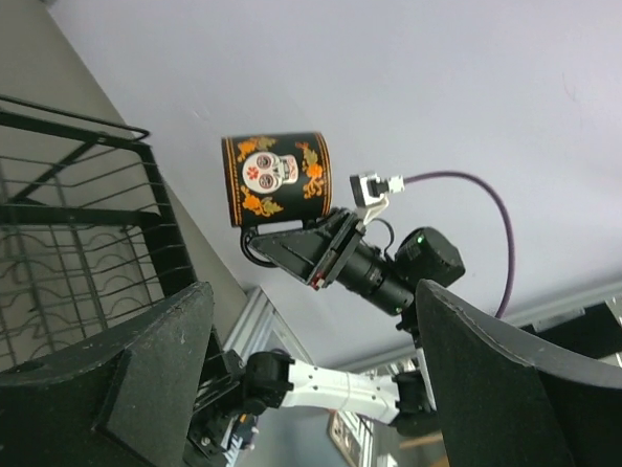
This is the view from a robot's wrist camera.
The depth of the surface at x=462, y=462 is 4.0 in.
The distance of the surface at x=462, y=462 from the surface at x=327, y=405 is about 24.1 in.
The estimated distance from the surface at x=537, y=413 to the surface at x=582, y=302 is 36.6 in.
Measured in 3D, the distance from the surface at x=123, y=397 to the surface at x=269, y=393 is 23.7 in.
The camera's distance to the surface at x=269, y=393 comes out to 25.2 in.
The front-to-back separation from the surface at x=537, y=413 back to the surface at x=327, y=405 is 23.7 in.
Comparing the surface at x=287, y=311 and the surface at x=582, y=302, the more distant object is the surface at x=287, y=311.
